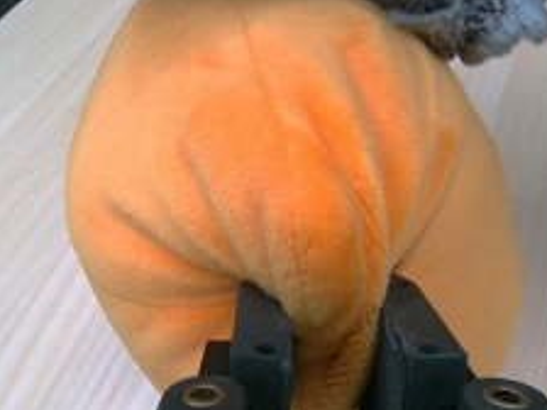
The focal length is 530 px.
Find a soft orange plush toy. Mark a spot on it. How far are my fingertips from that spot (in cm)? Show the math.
Where the fingertips would meet: at (323, 323), depth ≈ 11.4 cm
Soft orange plush toy: at (286, 164), depth ≈ 8.0 cm
Ahead = object depth - fingertip depth = 8.0 - 11.4 = -3.4 cm
Right of the fingertips ≈ -0.8 cm
Down from the fingertips ≈ -2.6 cm
Distance = sqrt(ahead^2 + right^2 + down^2) = sqrt((-3.4)^2 + (-0.8)^2 + (-2.6)^2) = 4.4 cm
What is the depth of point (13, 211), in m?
0.294
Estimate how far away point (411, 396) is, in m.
0.077
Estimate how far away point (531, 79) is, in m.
0.265
